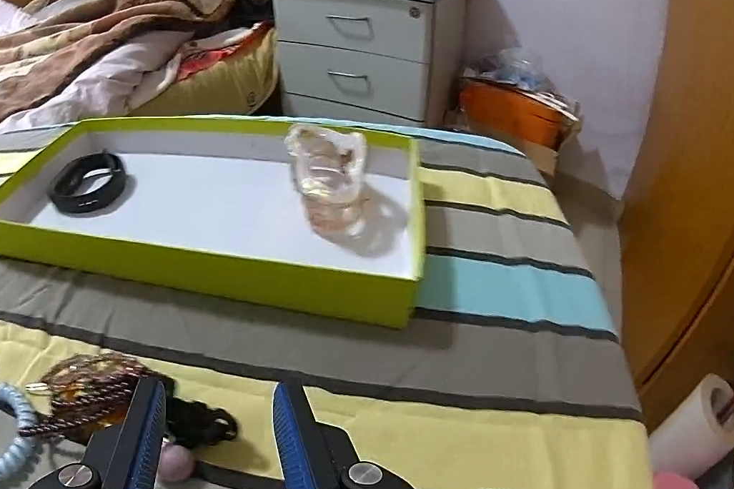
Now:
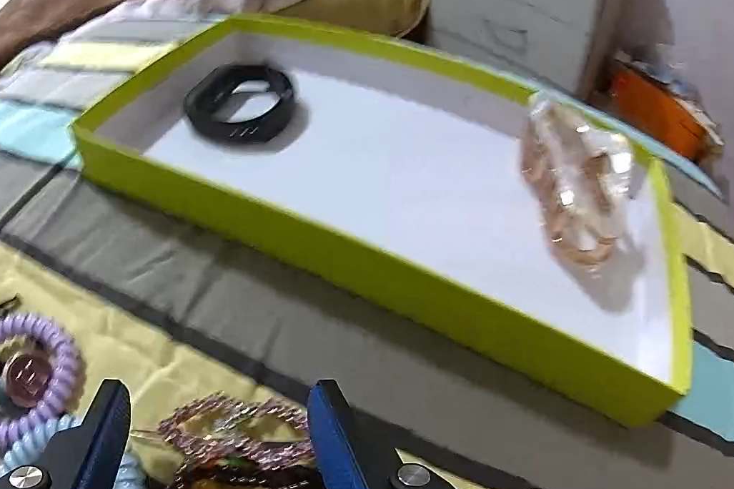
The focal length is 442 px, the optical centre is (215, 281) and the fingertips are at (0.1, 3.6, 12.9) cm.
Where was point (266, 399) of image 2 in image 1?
[107, 354]
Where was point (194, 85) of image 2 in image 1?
[53, 176]
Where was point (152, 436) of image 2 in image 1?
[39, 389]
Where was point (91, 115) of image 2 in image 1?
out of view
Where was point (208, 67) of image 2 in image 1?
[64, 162]
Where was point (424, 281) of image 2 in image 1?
[203, 259]
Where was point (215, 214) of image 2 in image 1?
[73, 255]
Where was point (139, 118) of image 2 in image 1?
[22, 202]
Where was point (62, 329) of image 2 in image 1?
out of view
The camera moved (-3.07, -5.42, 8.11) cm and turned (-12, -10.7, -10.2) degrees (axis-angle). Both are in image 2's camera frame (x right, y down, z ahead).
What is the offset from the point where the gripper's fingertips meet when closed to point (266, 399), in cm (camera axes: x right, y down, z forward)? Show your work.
In image 1: (107, 354)
Lens distortion: small
With the camera's turn undone = (107, 354) rotated by (12, 10.7, 10.2) degrees = (189, 248)
Shift in y = 248 - 399 = -151 px
Pixels from centre = 248 - 281 = -33 px
Depth = (focal length * move down - pixels from centre * move ahead) / shift = (442 * (-5.42) - (-33) * 8.11) / (-151) = (-2395.64 - (-267.63)) / (-151) = -2128.01 / (-151) = 14.1 cm
Right of the camera: about 1.7 cm
Down from the camera: about 3.9 cm
From the fingertips = (right, down, depth) - fingertips = (1.7, 3.9, 14.1) - (0.1, 3.6, 12.9) = (1.6, 0.3, 1.2) cm
Is that point where the fingertips would close? maybe
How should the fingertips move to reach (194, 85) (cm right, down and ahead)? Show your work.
In image 1: (53, 176)
Lens distortion: too large to triangulate
Depth by eye: about 24.9 cm
Right of the camera: about -1.3 cm
Down from the camera: about -11.9 cm
From the fingertips = (right, down, depth) - fingertips = (-1.3, -11.9, 24.9) - (0.1, 3.6, 12.9) = (-1.4, -15.5, 12.0) cm
Is that point where the fingertips would close? no
